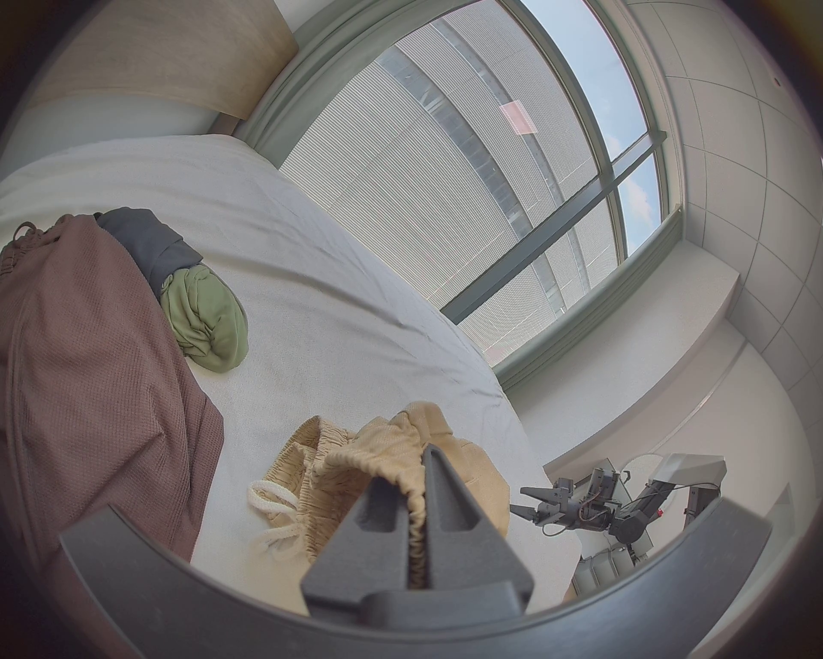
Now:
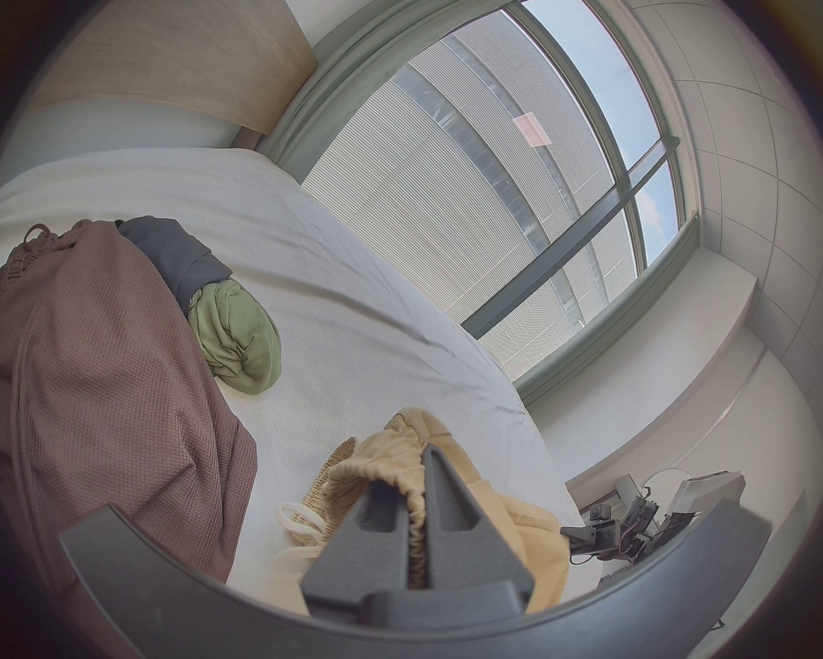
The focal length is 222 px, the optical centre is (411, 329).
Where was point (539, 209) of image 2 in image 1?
[524, 197]
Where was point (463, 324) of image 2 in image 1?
[443, 310]
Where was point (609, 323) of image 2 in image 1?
[588, 310]
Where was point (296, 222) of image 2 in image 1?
[270, 208]
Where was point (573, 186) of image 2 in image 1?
[559, 175]
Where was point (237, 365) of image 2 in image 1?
[206, 345]
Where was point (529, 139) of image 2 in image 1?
[516, 127]
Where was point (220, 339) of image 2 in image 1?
[189, 320]
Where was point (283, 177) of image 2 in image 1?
[260, 162]
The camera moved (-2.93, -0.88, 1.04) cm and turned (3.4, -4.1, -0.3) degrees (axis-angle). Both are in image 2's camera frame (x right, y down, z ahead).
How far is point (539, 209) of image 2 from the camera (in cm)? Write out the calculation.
Same point in image 1: (524, 197)
Lens distortion: too large to triangulate
Depth ~ 117.3 cm
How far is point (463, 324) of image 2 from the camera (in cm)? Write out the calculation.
Same point in image 1: (443, 310)
Lens distortion: small
Without the rotation = (443, 310) rotated by (-3.4, 4.1, 0.3) degrees = (459, 323)
Disparity in x = 459 - 463 = -4 px, too small to triangulate
Depth ~ 157.3 cm
